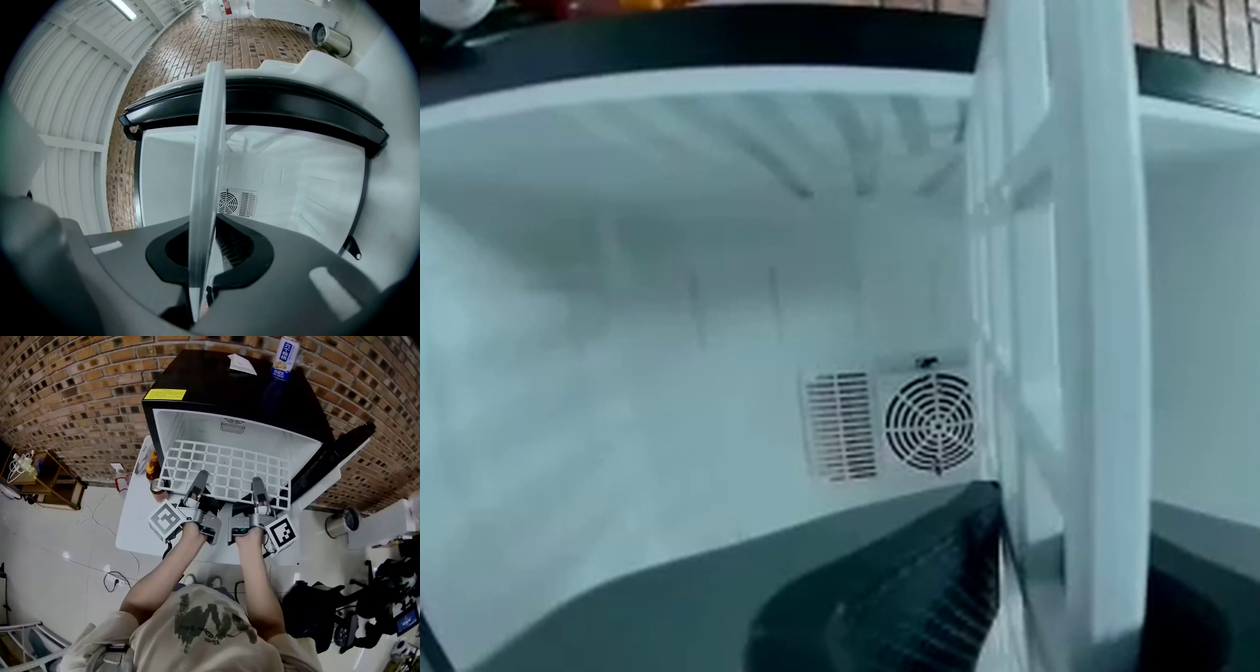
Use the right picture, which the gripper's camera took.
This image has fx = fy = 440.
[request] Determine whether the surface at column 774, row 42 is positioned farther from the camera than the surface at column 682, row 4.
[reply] nope
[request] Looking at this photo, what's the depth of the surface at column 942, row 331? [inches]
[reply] 13.2 inches
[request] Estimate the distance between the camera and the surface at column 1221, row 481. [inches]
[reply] 6.9 inches
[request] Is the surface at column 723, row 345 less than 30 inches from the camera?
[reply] yep
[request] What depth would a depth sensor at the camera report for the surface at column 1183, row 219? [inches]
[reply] 7.1 inches
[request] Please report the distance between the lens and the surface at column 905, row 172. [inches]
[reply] 9.2 inches
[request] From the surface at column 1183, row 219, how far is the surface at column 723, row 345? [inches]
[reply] 12.9 inches
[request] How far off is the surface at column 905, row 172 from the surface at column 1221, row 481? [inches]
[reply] 9.9 inches
